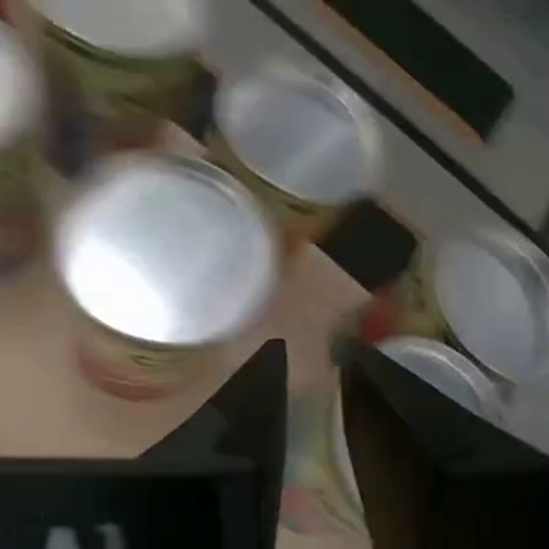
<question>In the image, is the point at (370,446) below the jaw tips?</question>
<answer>yep</answer>
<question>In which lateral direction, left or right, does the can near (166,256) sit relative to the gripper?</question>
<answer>left</answer>
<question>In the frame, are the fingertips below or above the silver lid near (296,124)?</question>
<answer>below</answer>
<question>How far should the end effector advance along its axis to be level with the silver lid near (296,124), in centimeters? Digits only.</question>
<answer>11.0</answer>
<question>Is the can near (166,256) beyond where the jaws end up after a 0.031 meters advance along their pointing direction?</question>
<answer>yep</answer>
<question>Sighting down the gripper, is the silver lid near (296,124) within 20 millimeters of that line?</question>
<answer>nope</answer>
